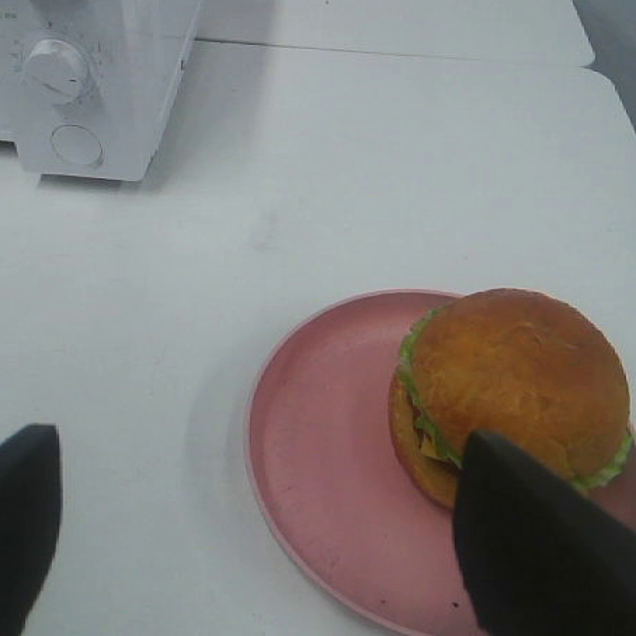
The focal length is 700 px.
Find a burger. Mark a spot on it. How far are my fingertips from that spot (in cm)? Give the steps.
Where the fingertips would meet: at (267, 477), depth: about 12.0 cm
Burger: at (514, 393), depth: about 30.7 cm
Forward = object depth - fingertip depth = 30.7 - 12.0 = 18.7 cm
Right of the fingertips: about 10.8 cm
Down from the fingertips: about 1.2 cm
Distance = sqrt(forward^2 + right^2 + down^2) = sqrt(18.7^2 + 10.8^2 + 1.2^2) = 21.6 cm
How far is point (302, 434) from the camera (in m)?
0.400
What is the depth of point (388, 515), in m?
0.371
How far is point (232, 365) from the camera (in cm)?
43.3
